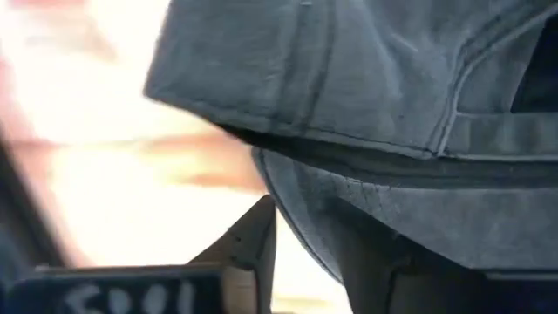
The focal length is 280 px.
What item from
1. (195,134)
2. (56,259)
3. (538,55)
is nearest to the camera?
(538,55)

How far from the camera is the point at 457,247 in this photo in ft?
0.409

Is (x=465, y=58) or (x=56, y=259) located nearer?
(x=465, y=58)

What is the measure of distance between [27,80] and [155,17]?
72mm

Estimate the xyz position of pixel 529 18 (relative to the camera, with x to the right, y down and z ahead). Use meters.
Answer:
(0.082, -0.046, 0.092)

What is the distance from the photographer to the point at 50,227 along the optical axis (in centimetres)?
16.9

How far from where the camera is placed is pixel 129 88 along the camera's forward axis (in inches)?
4.83

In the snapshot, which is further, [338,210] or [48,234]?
[48,234]

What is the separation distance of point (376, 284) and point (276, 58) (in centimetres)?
7.8

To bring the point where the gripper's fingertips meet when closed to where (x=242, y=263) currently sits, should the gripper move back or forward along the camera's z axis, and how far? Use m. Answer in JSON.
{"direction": "back", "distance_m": 0.050}

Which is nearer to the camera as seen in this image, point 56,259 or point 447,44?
point 447,44

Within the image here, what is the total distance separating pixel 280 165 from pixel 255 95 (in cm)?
2.9

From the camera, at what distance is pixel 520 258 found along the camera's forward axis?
12.2 cm

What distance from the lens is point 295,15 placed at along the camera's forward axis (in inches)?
3.78

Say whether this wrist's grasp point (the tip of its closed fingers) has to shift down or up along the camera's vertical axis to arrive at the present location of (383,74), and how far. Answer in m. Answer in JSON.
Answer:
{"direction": "up", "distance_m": 0.050}

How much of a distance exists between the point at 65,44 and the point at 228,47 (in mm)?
72

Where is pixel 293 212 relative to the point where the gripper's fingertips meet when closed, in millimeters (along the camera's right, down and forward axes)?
(-5, 3, 10)

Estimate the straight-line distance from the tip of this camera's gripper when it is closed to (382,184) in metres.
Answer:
0.033

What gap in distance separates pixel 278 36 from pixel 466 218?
107 millimetres

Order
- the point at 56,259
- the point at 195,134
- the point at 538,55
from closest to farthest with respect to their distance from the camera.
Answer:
the point at 538,55, the point at 195,134, the point at 56,259

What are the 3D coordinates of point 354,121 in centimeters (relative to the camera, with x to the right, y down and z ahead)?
(2.8, -1.5, 10.8)

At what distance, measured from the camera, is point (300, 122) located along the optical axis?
0.109m

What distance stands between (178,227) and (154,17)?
113 mm

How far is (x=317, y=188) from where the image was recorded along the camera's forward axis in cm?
11.6

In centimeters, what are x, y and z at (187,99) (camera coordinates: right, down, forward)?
(-3.7, -2.4, 11.1)

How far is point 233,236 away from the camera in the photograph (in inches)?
2.85

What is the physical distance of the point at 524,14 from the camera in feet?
0.303
